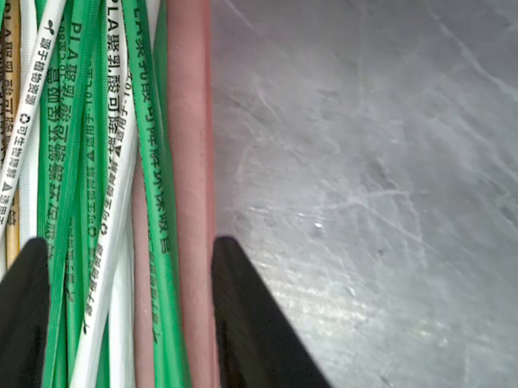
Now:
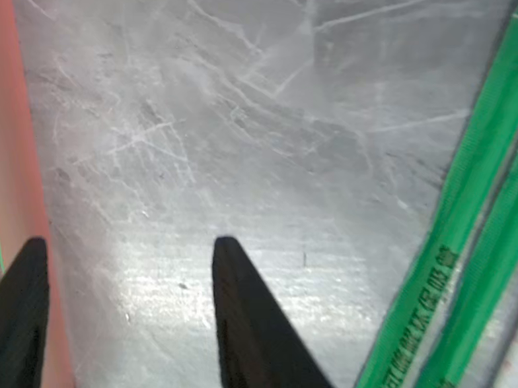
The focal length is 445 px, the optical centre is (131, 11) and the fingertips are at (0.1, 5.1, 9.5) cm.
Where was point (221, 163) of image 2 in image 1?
[470, 255]
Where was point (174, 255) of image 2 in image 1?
[381, 345]
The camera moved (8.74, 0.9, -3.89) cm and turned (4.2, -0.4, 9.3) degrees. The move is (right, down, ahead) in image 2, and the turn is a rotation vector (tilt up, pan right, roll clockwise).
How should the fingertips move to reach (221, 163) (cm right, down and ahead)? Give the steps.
Same point in image 1: (470, 255)
Lens distortion: small
Corrected for the turn = (470, 255) rotated by (-4.2, 0.4, -9.3) degrees = (528, 238)
Shift in x = 528 - 221 = 307 px
Pixels from centre = 528 - 131 = 397 px
Depth = (focal length · move right - pixels from centre · move ahead) / shift = (445 · 8.74 - 397 · (-3.89)) / 307 = (3889.3 - (-1544.33)) / 307 = 5433.63 / 307 = 17.7 cm
Right of the camera ≈ 3.6 cm
Down from the camera ≈ 5.7 cm
Offset = (right, down, depth) - fingertips = (3.6, 5.7, 17.7) - (0.1, 5.1, 9.5) = (3.5, 0.6, 8.2) cm
Is that point where the fingertips would close? no
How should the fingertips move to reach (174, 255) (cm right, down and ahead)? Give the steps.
Same point in image 1: (381, 345)
Lens distortion: small
Corrected for the turn = (381, 345) rotated by (-4.2, 0.4, -9.3) degrees = (456, 351)
Shift in x = 456 - 174 = 282 px
Pixels from centre = 456 - 131 = 325 px
Depth = (focal length · move right - pixels from centre · move ahead) / shift = (445 · 8.74 - 325 · (-3.89)) / 282 = (3889.3 - (-1264.25)) / 282 = 5153.55 / 282 = 18.3 cm
Right of the camera ≈ 1.8 cm
Down from the camera ≈ 9.4 cm
Offset = (right, down, depth) - fingertips = (1.8, 9.4, 18.3) - (0.1, 5.1, 9.5) = (1.7, 4.3, 8.8) cm
Is that point where the fingertips would close? no
